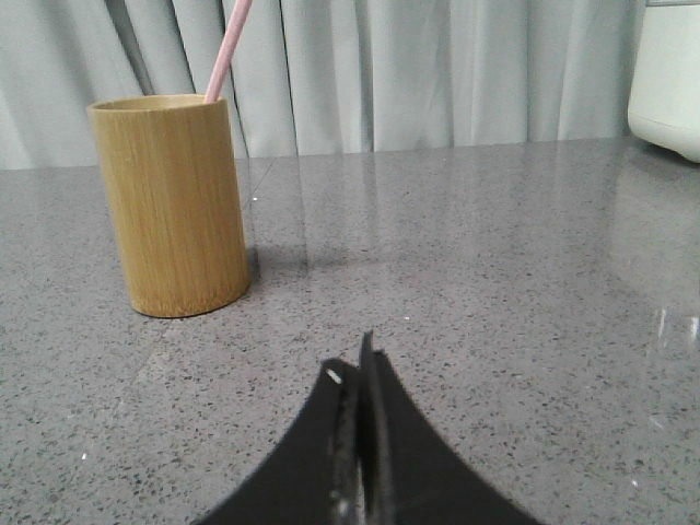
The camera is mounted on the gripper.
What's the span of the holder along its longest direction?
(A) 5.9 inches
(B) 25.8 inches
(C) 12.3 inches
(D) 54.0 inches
A
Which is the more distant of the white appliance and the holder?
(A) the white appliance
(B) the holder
A
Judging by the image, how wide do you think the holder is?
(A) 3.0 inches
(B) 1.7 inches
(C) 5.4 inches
A
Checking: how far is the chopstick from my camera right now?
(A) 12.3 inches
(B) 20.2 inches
A
